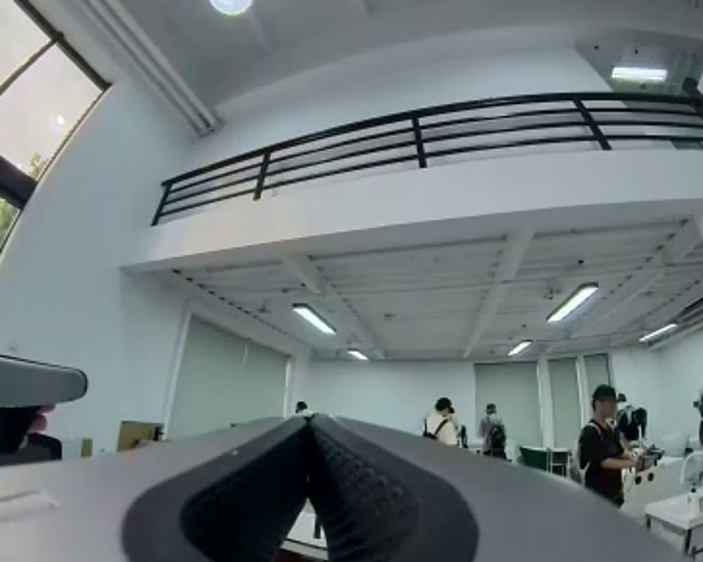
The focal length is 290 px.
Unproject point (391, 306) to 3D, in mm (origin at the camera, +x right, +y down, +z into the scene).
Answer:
(518, 327, 3791)

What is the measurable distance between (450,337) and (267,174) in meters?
3.86

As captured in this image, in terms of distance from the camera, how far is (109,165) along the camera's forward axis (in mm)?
2404

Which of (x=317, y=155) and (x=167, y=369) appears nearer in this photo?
(x=317, y=155)

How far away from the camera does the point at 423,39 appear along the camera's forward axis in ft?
8.46

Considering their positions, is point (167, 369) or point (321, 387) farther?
point (321, 387)

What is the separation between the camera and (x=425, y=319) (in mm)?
4184

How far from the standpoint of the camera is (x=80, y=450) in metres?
1.87

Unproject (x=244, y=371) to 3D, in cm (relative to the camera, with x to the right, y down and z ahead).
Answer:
(-173.8, 151.2, 445.9)

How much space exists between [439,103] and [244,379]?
4634 millimetres

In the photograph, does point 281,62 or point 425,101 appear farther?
point 281,62

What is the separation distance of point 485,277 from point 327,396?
4.28 m

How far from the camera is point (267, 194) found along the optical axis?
2.63 metres

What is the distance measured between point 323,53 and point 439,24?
55.66 inches

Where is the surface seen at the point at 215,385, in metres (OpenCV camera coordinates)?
(-1.955, 1.545, 3.820)

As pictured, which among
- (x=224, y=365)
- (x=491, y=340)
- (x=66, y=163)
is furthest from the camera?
(x=491, y=340)

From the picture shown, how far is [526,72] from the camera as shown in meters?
2.33

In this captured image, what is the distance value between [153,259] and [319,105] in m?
2.42

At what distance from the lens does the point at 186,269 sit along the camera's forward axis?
3.13 meters

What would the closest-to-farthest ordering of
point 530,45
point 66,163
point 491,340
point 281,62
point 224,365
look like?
point 66,163, point 530,45, point 281,62, point 224,365, point 491,340

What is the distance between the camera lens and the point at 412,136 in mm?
2291

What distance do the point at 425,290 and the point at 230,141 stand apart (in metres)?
2.93

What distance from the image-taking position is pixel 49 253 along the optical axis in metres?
1.83
